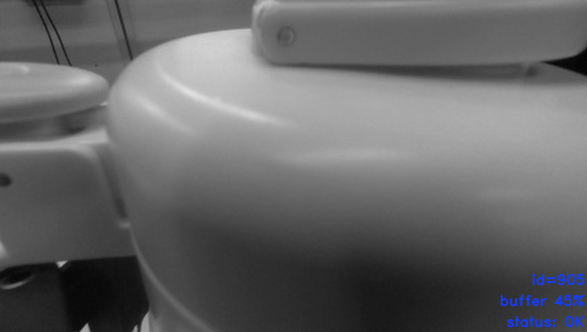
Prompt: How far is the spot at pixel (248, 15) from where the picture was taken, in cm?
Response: It's about 134.1 centimetres away.

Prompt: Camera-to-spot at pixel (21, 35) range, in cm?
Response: Roughly 96.3 centimetres.

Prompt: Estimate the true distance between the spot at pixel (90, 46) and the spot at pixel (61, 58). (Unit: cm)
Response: It's about 10.5 centimetres.

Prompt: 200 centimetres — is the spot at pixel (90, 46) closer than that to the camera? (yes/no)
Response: Yes

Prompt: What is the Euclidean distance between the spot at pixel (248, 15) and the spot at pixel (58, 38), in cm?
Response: Roughly 72.1 centimetres.

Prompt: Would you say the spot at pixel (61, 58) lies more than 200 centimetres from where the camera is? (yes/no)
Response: No

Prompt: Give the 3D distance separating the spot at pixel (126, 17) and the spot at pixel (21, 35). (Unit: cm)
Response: Estimated: 32.3 centimetres.

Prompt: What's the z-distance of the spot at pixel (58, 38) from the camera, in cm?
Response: Estimated at 101.7 centimetres.

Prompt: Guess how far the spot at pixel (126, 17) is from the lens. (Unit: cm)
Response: The camera is 111.1 centimetres from the spot at pixel (126, 17).

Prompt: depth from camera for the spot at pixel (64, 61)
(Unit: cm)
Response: Estimated at 105.4 centimetres.

